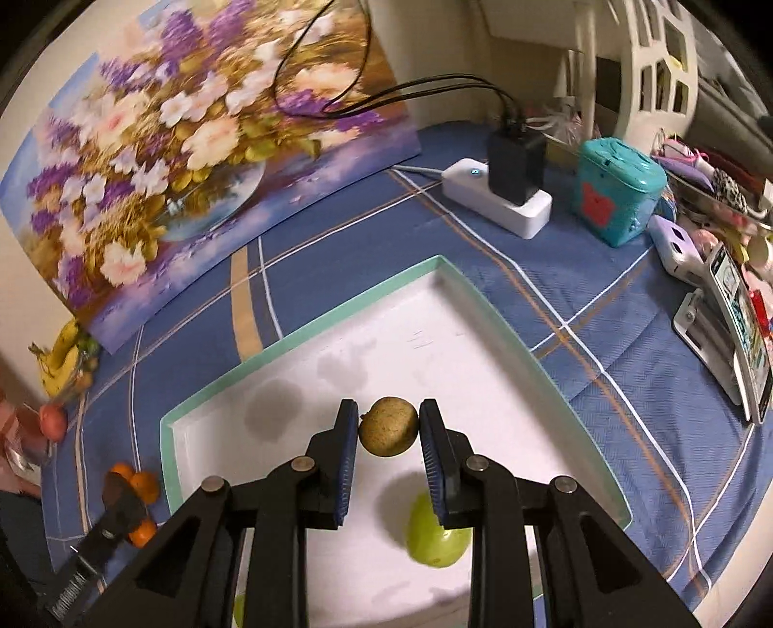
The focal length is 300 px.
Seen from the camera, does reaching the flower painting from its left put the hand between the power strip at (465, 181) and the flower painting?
No
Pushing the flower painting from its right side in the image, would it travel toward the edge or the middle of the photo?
The edge
